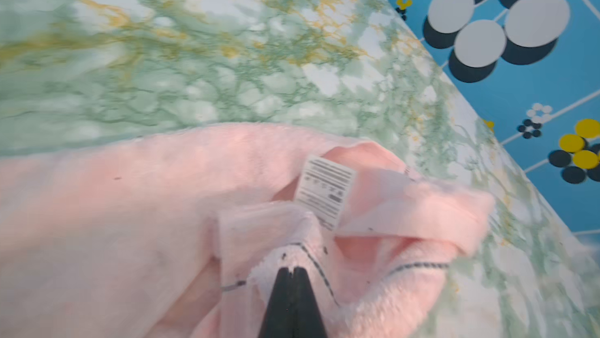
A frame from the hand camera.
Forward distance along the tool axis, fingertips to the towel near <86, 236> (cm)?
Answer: 3 cm
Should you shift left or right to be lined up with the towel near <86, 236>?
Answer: left
